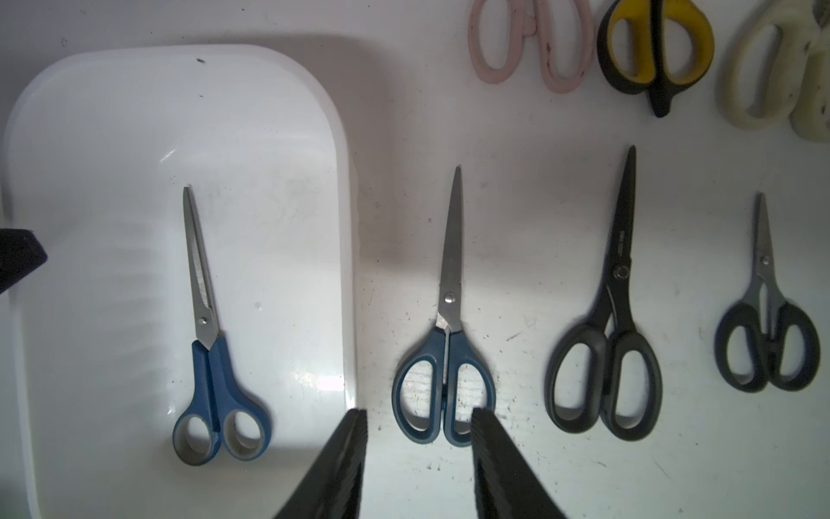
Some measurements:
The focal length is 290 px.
The gap from the gripper tips to the large black scissors seen at x=609, y=350 is around 156 millimeters.
Measured at the fingertips, my distance to the blue-handled scissors seen at x=220, y=401 is 164 millimeters.
